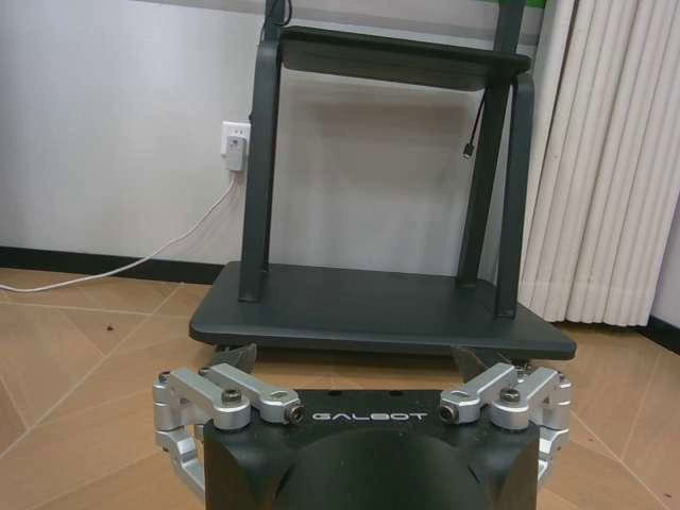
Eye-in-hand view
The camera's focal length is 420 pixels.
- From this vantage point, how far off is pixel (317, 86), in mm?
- ~1036 millimeters.
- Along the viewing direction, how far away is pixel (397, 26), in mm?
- ~1012 millimeters.
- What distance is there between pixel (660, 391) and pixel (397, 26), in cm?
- ~97.8 centimeters.
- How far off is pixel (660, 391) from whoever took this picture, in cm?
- ~80.1 centimeters.
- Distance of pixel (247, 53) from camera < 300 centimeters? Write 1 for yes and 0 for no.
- 1
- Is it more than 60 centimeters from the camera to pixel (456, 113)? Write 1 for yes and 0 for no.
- 1
